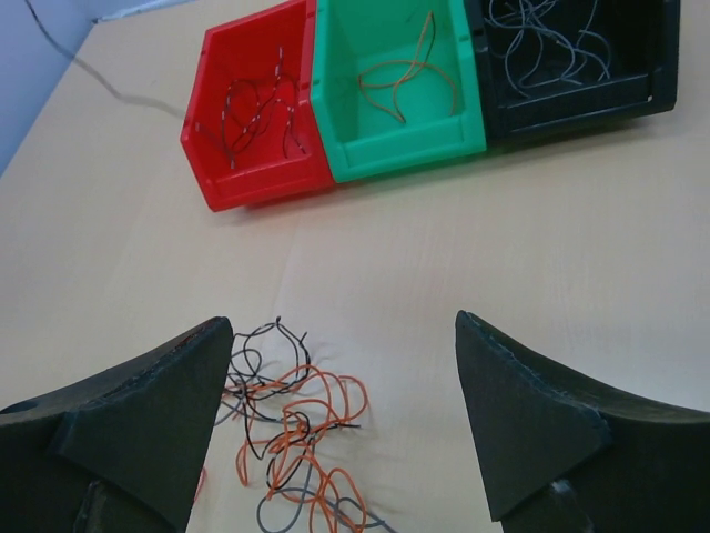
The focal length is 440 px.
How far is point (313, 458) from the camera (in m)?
0.28
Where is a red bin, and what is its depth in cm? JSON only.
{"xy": [250, 139], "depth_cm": 44.3}
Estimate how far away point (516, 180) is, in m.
0.33
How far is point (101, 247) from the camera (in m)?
0.47
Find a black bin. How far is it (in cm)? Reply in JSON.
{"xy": [563, 66], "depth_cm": 34.7}
